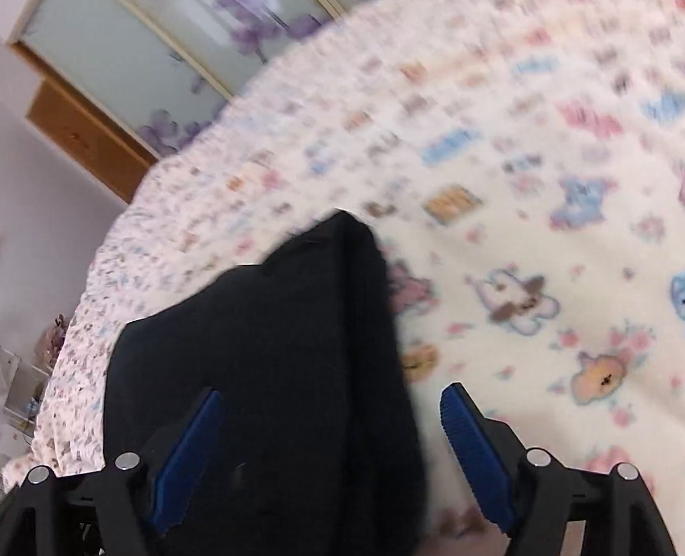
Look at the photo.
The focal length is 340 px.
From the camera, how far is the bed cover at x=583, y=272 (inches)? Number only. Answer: 4.9
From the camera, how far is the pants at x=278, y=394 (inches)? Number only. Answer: 6.4
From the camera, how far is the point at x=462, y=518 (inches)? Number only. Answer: 4.0
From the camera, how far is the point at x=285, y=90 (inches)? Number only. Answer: 29.9
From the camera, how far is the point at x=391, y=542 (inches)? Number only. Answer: 4.0
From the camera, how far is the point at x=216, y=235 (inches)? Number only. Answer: 16.9
